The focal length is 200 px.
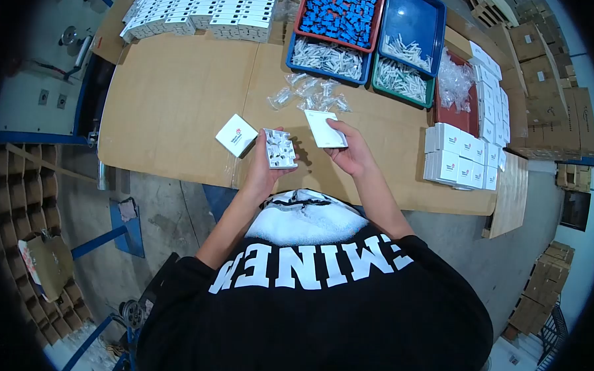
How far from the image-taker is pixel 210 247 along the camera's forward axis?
382 millimetres

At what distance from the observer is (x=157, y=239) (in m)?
1.23

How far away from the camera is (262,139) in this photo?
400mm

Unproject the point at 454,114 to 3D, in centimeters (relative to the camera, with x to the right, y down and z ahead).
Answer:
(62.2, -27.3, 58.2)

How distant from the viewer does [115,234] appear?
48.12 inches

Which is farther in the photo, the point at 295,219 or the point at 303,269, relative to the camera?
the point at 295,219

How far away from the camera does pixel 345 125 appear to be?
0.40 m

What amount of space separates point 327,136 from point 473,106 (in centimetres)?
71.7

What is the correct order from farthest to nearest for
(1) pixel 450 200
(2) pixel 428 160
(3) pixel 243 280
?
(1) pixel 450 200, (2) pixel 428 160, (3) pixel 243 280

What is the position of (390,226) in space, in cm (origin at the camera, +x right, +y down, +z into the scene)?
(20.0, 9.0, 39.6)

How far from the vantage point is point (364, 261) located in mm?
273

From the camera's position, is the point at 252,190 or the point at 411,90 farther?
the point at 411,90

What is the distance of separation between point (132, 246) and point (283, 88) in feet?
5.59

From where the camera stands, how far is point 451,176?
0.49 meters

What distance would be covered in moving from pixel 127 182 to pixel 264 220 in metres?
1.48

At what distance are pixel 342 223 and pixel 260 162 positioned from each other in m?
0.20

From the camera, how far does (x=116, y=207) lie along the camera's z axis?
1195mm

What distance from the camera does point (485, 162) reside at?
49.8cm

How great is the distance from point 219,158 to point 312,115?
11.47 inches

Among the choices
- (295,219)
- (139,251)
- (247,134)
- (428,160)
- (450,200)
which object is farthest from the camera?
(139,251)

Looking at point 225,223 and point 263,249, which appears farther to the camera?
point 225,223

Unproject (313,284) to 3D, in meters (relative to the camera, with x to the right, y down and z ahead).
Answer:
(0.022, 0.131, 0.245)

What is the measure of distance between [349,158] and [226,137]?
0.32 metres
